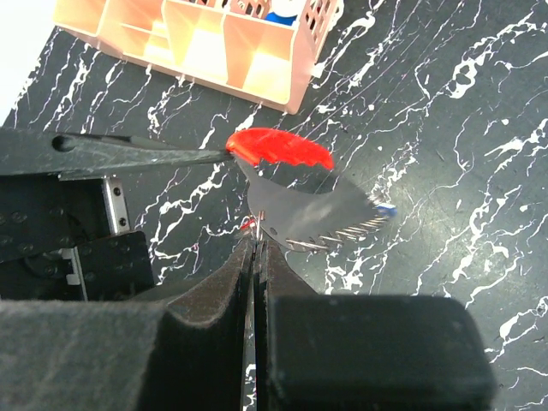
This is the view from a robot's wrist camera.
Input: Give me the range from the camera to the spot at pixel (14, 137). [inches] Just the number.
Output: 5.7
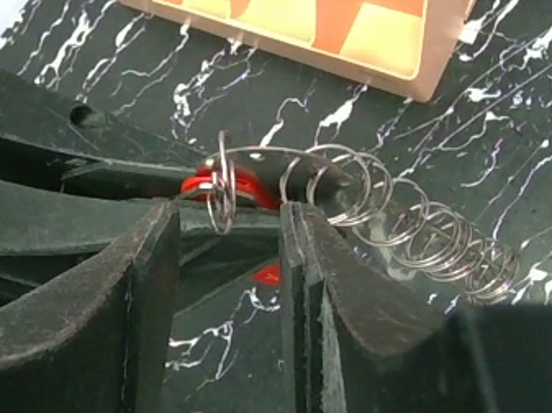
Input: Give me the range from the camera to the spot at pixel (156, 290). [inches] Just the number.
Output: 4.3
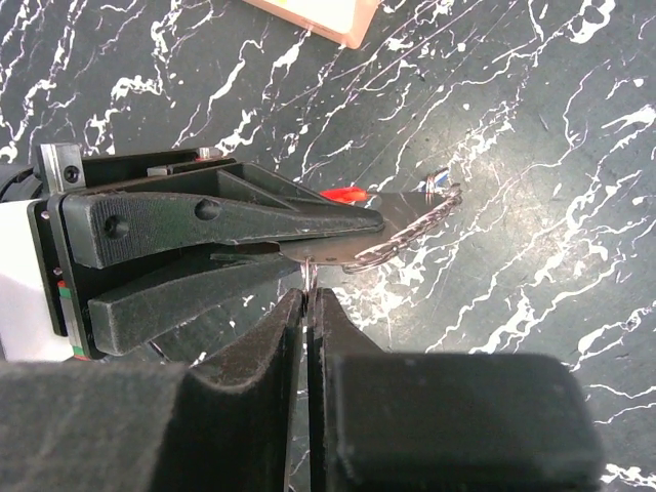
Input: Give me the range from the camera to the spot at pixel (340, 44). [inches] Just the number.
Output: 14.3
